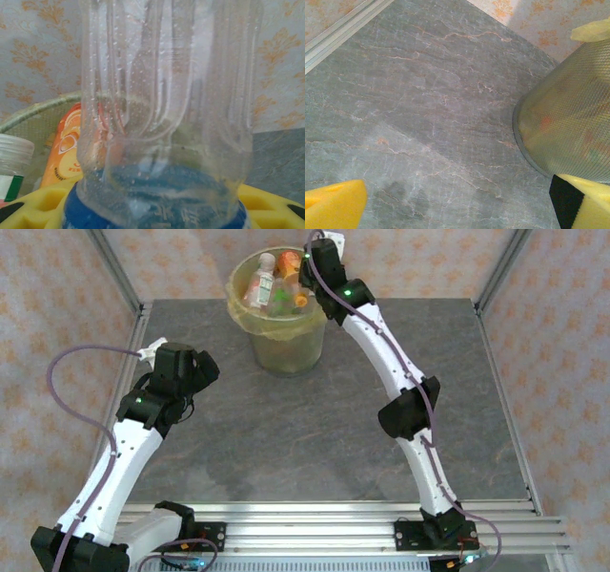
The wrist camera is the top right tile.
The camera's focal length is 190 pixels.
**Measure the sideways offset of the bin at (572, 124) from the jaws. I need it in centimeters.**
16.7 cm right

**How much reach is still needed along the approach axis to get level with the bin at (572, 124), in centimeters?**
17.2 cm

